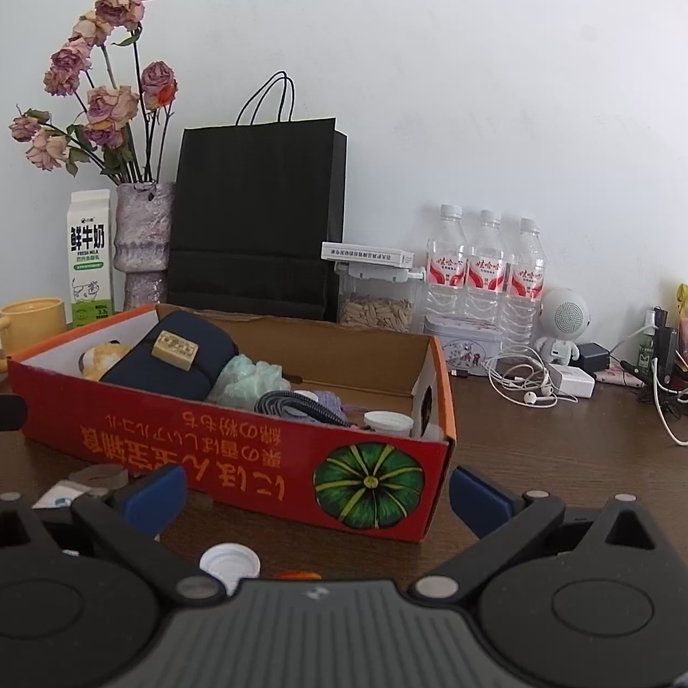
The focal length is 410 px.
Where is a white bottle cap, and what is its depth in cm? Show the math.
Pixel: (389, 422)
Endpoints: (363, 416), (412, 428)
Apparent span = sqrt((412 - 363)**2 + (428 - 416)**2) = 50 px
Physical span ~ 4.1 cm
Depth = focal length * physical span / apparent span = 410 * 4.1 / 50 = 33.6 cm
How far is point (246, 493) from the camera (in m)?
0.233
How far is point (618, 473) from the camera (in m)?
0.290
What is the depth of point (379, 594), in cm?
5.4
